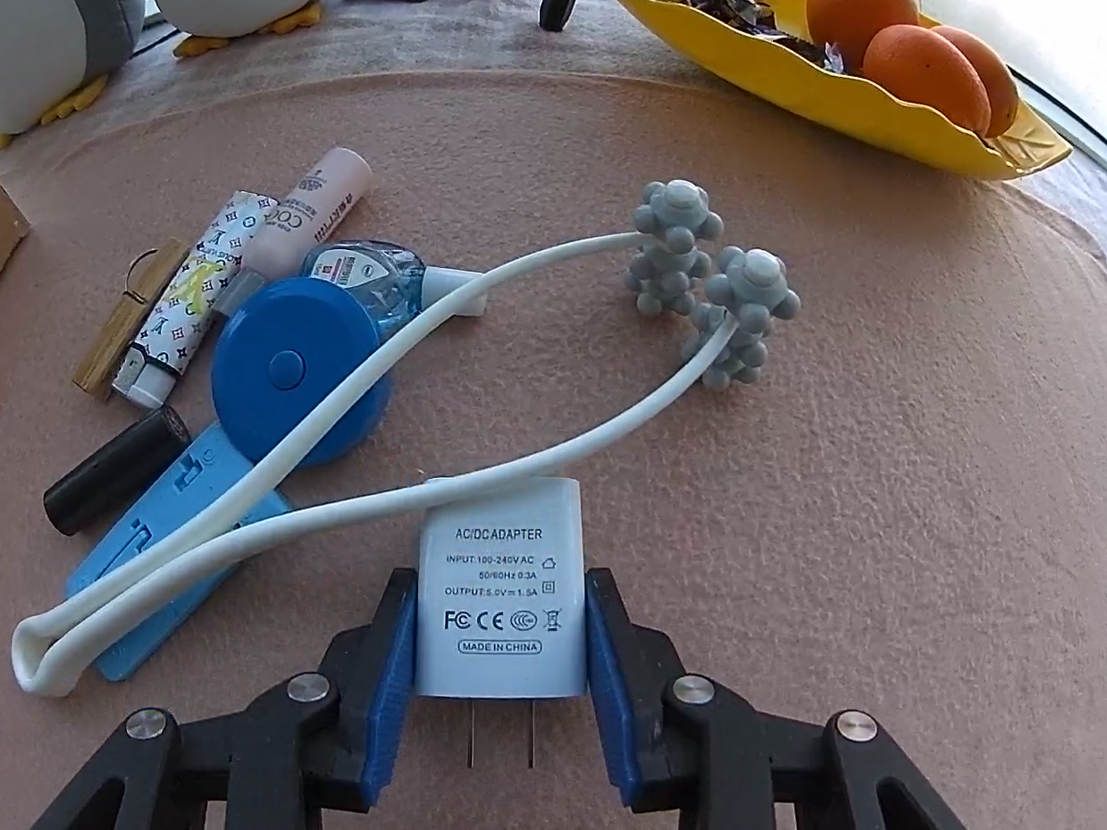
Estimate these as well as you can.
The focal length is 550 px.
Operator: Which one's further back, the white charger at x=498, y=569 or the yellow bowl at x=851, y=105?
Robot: The yellow bowl
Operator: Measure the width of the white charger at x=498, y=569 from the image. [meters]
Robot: ~0.03 m
